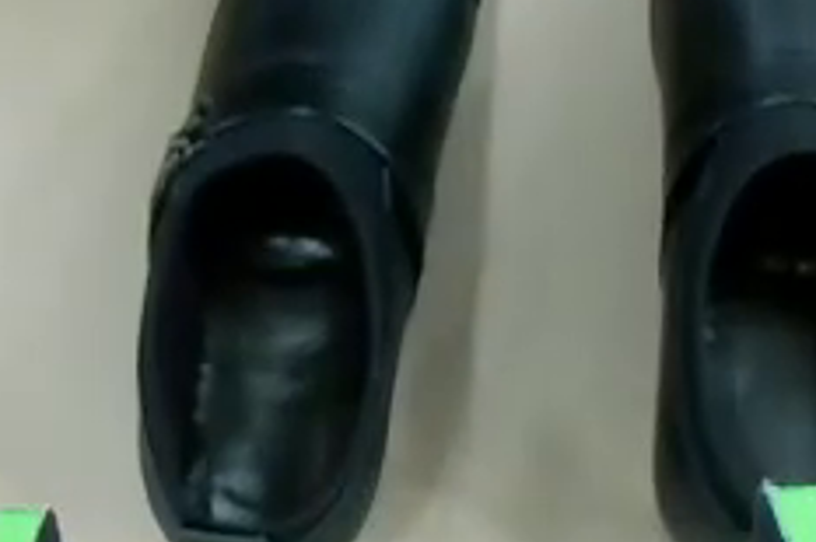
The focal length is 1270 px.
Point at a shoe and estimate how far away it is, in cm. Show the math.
Location: (299, 173)
Opposite edges: (177, 139), (427, 192)
Apparent size = √((427 − 177)² + (192 − 139)²) = 256 px
Actual size ≈ 7.1 cm
Depth = focal length × actual size ÷ apparent size = 1270 × 7.1 ÷ 256 = 35.2 cm
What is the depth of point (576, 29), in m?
0.428
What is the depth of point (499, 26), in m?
0.429
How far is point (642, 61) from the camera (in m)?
0.424
